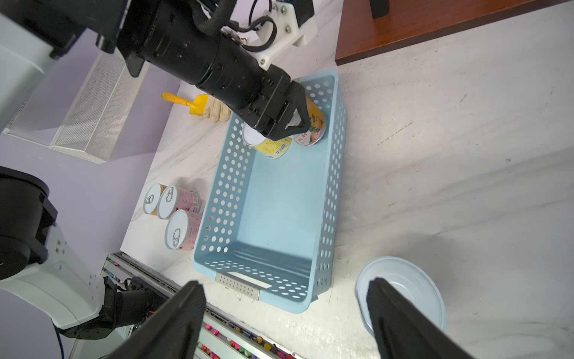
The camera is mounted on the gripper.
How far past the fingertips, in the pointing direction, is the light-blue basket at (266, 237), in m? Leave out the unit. 0.211
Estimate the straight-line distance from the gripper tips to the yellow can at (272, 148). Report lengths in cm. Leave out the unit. 29.3
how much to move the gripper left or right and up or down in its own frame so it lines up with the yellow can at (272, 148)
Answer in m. left: 0.024 and down: 0.037
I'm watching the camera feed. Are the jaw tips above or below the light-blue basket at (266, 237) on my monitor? below
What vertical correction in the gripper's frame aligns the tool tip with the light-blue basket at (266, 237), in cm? down: 16.3
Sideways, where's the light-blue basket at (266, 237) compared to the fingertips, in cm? left: 3.3
